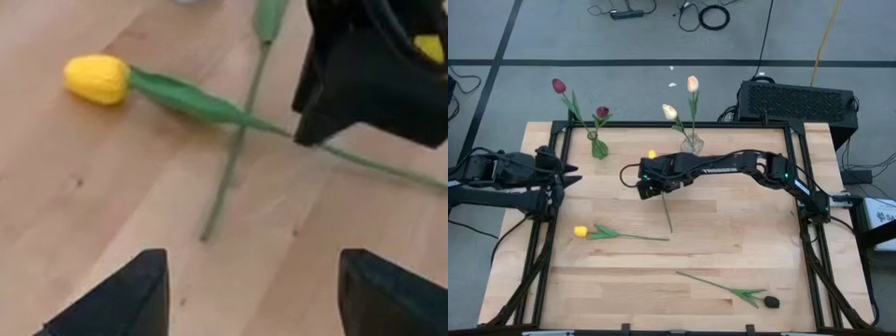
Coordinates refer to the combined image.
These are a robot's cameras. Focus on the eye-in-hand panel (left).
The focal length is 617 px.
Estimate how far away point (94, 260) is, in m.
0.36
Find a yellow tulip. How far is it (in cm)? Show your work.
Location: (94, 78)
Endpoints: (63, 79), (128, 79)
Size in the image = 128 − 63 = 65 px
Physical size ≈ 4.4 cm
Depth = focal length × physical size / size in the image = 617 × 4.4 / 65 = 41.8 cm
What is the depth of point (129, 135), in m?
0.41
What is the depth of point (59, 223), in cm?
37.1
